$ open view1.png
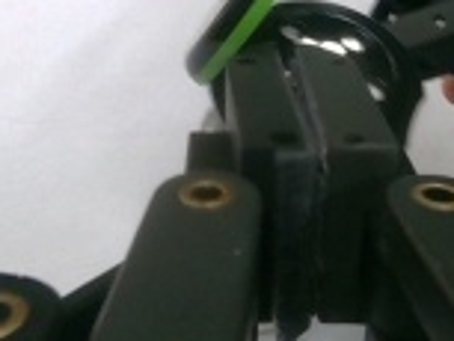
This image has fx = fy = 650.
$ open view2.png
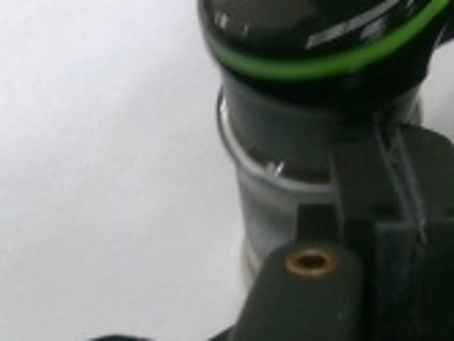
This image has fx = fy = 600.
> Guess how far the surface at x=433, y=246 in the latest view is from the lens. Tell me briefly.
80mm.
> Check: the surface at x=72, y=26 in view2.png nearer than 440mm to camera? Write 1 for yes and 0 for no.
1
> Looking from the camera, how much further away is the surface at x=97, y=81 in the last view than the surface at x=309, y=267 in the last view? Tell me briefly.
159mm behind.
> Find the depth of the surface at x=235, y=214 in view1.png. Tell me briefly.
Maybe 77mm.
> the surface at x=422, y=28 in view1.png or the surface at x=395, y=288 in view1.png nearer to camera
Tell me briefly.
Should be the surface at x=395, y=288 in view1.png.
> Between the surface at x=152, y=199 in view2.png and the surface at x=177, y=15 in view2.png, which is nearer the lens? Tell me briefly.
That would be the surface at x=152, y=199 in view2.png.
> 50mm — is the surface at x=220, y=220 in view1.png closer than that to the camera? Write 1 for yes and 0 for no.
0
